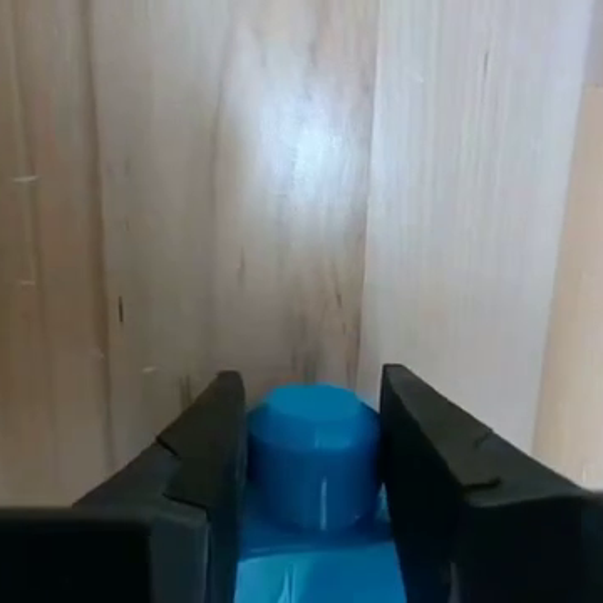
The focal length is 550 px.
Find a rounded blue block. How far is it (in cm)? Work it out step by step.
Pixel: (312, 426)
Opposite edges: (314, 386), (314, 530)
Size in the image = 530 − 386 = 144 px
True size ≈ 2.4 cm
Depth = focal length × true size / size in the image = 550 × 2.4 / 144 = 9.2 cm
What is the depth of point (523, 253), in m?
0.112
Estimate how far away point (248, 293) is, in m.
0.108
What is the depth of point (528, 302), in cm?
11.4
